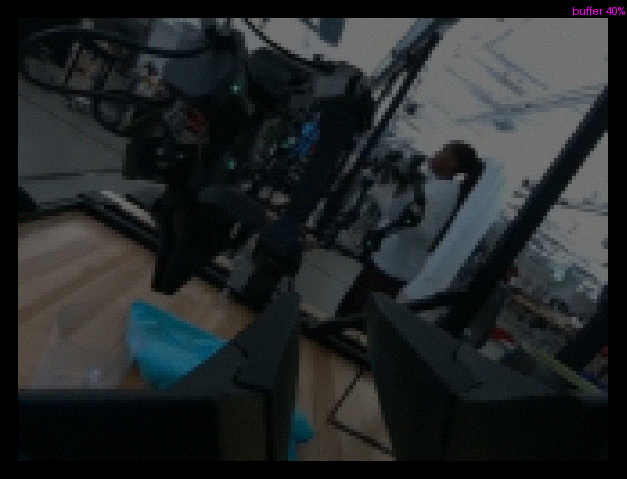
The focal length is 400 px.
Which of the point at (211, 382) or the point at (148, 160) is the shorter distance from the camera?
The point at (211, 382)

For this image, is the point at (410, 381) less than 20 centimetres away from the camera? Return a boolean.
True

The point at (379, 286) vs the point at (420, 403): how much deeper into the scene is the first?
~233.8 centimetres

